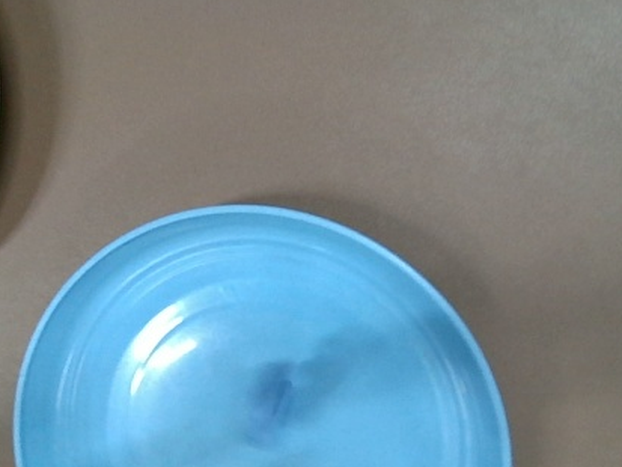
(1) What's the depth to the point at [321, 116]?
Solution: approximately 22.8cm
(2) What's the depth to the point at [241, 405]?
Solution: approximately 22.5cm
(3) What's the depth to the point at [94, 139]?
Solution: approximately 24.1cm
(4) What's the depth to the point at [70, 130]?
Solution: approximately 24.3cm
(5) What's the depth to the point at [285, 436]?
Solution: approximately 22.2cm
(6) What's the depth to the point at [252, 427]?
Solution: approximately 22.5cm
